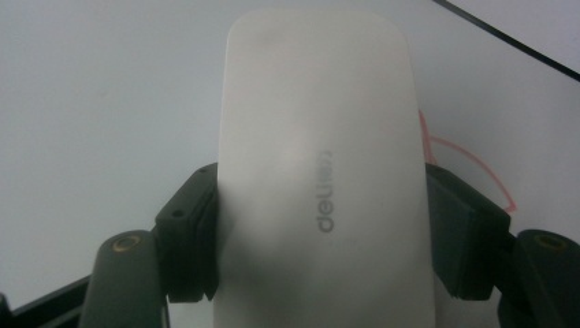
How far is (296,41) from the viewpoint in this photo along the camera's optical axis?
0.304ft

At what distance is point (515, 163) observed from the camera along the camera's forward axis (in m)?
0.12

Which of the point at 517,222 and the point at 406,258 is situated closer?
the point at 406,258

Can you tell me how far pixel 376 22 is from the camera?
3.73 inches

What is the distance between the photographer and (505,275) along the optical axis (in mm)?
65

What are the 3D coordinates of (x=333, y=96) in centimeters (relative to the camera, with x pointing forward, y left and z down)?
(8.9, -1.3, -2.0)

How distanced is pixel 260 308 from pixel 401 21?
0.12 m

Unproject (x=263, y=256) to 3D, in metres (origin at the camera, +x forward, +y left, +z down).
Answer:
(0.080, 0.007, 0.025)

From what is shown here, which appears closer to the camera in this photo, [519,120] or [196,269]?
[196,269]

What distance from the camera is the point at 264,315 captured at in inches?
3.07

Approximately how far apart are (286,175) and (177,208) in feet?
0.10

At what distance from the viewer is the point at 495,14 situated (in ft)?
0.43

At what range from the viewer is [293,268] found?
79 millimetres

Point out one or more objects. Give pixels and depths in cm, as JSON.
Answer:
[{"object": "eraser", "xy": [322, 170], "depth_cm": 8.4}]

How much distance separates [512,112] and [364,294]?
0.10 m

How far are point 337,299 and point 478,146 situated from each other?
85mm

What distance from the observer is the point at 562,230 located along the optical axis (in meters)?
0.11

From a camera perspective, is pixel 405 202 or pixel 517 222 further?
pixel 517 222
